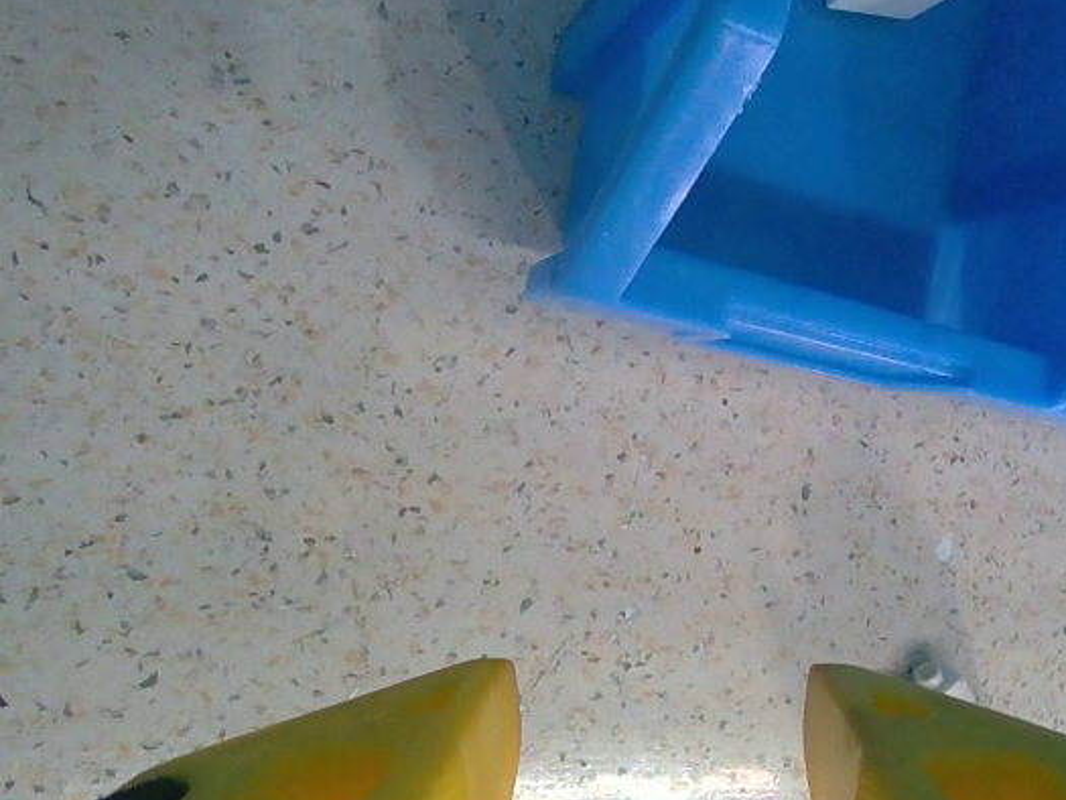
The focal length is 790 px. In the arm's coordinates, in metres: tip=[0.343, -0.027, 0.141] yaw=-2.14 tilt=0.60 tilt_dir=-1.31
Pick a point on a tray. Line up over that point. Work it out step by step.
Tray: at (671, 153)
Where the gripper would land: (461, 524)
Offset right in the image ≈ 0.018 m
Offset up in the image ≈ 0.076 m
Image right, in the arm's axes = (cos(yaw), sin(yaw)) = (cos(-2.14), sin(-2.14)) = (-0.539, -0.842)
Image up, in the arm's axes = (-sin(yaw), cos(yaw)) = (0.842, -0.539)
Move = offset right × image right + offset up × image up = 0.018 × (-0.539, -0.842) + 0.076 × (0.842, -0.539) = (0.054, -0.056) m
New position = tip + move = (0.343, -0.027) + (0.054, -0.056) = (0.397, -0.083) m
Length of the move = √(0.054² + (-0.056)²) = 0.078 m
Lined up before the move (within 0.02 m)? 0.078 ≥ 0.02, so no
